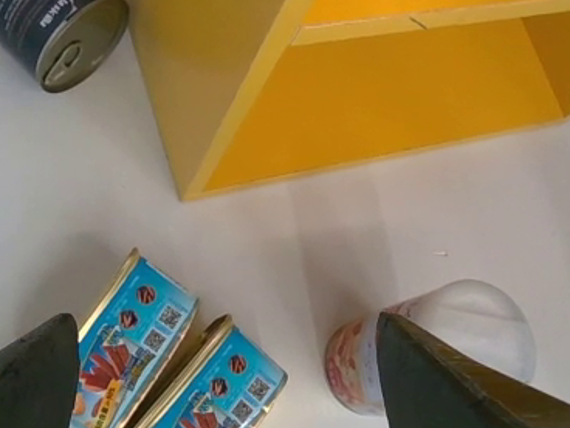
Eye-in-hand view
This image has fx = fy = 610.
> Guess how far the surface at 477,109 is from the lens. Round it.
0.50 meters
> between the surface at 240,286 and the surface at 392,148 which is further from camera
The surface at 392,148
> The surface at 240,286 to the surface at 477,109, how far? Round it.
0.25 meters
> From the camera's point of view, is the surface at 485,171 more than 0.3 meters away? True or false?
True
> quick check: the surface at 423,44 or the surface at 380,19 closer to cam?
The surface at 380,19
> Give me the range from the camera to the surface at 318,200. Round it.
0.44 meters
> how far is it the surface at 380,19 to the surface at 423,44
Round it.
0.27 meters
